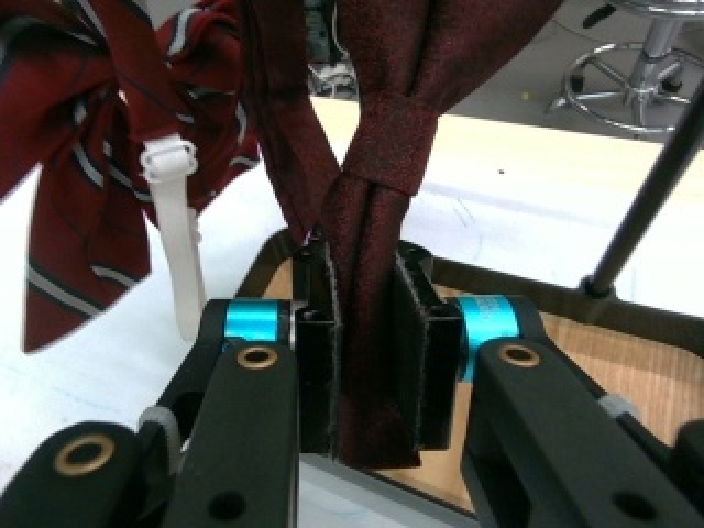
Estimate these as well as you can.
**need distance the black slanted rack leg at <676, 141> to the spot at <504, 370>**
4.2 in

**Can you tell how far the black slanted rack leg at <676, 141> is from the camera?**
5.4 in

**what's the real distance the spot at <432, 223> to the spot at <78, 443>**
9.2 in

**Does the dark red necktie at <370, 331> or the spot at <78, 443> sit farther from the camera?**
the dark red necktie at <370, 331>

